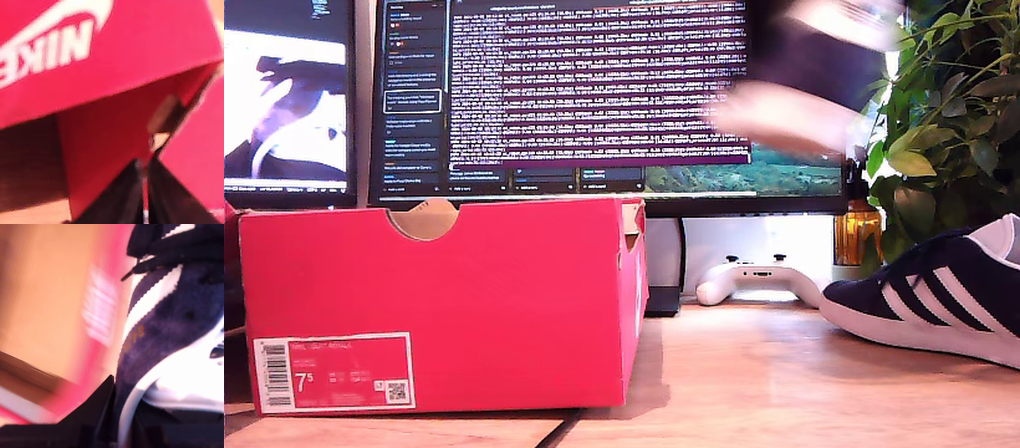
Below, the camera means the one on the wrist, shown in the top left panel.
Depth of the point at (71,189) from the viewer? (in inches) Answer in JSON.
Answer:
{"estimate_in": 8.2}
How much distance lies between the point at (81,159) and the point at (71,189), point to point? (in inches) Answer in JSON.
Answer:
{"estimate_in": 0.8}
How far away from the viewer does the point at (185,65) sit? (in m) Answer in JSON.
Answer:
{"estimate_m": 0.103}
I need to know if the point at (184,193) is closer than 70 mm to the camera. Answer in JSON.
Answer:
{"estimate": false}
